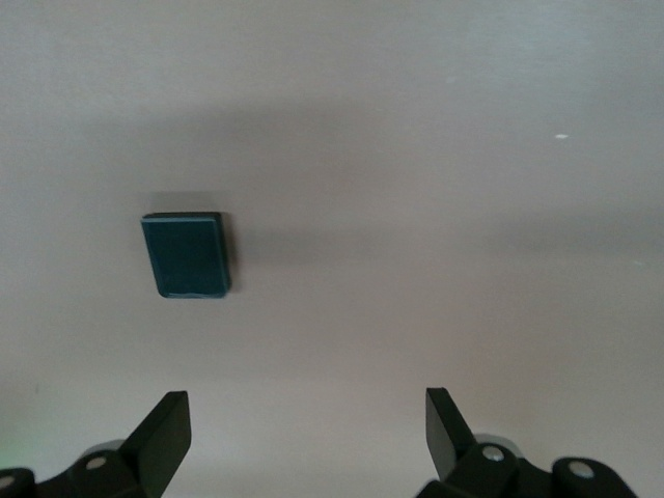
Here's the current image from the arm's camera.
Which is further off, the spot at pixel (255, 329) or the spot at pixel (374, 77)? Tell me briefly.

Farther: the spot at pixel (255, 329)

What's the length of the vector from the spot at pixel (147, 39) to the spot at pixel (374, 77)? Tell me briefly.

I'd say 182 millimeters.

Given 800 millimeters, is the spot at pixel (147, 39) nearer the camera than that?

Yes.

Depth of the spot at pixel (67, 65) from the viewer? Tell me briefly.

It's 329 millimeters away.

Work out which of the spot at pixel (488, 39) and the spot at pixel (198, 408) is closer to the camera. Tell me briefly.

Should be the spot at pixel (488, 39).

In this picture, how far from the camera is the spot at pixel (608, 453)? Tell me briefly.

Somewhere near 436 millimeters.

